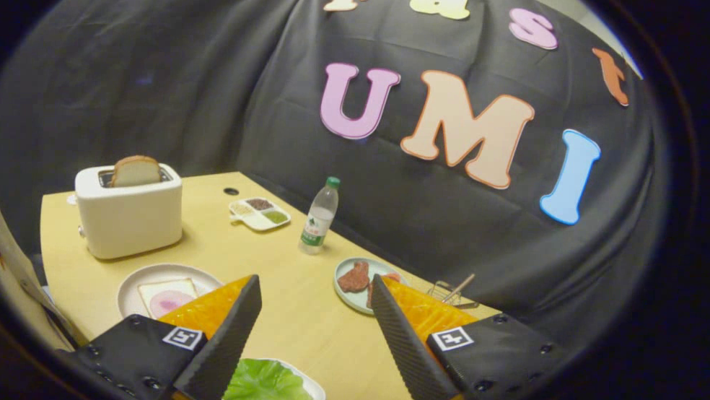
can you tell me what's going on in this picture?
a two-fingered gripper with orange and black jaws is reaching over a light wooden table set with food, a toaster and a bottle, with colorful letters on a black cloth behind.

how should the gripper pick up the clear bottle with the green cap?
grip it gently around the middle and keep it upright so the plastic doesn't get crushed.

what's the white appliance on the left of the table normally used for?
browning slices of bread

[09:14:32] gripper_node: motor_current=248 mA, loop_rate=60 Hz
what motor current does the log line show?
the log shows a motor current of 248 mA.

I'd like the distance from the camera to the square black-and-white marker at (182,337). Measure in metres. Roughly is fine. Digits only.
0.05

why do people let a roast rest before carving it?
resting lets the juices settle back into the meat so fewer run out when it's cut.

